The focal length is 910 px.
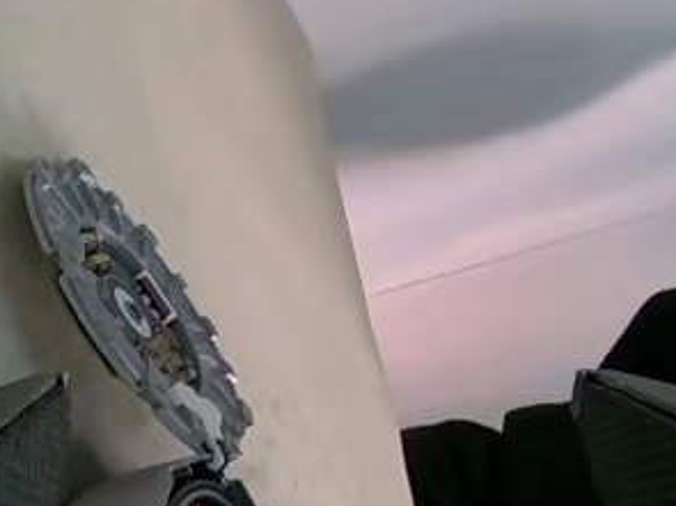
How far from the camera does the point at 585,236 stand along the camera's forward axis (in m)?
1.093

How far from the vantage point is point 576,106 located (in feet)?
3.150

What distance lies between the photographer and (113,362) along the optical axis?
176mm

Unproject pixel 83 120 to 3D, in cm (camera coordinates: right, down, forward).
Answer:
(-7.6, -4.0, 26.4)

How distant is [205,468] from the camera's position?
0.643ft

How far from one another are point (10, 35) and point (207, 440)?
120 millimetres

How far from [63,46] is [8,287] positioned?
107 mm

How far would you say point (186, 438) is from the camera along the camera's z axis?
0.194m

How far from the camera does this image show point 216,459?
0.202 meters

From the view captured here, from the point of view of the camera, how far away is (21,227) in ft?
0.663

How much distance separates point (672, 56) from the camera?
935mm

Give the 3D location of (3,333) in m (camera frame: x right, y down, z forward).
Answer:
(-0.069, 0.016, 0.178)

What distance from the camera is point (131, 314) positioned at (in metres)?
0.195

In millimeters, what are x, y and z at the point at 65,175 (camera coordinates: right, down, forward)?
(-60, -17, 195)
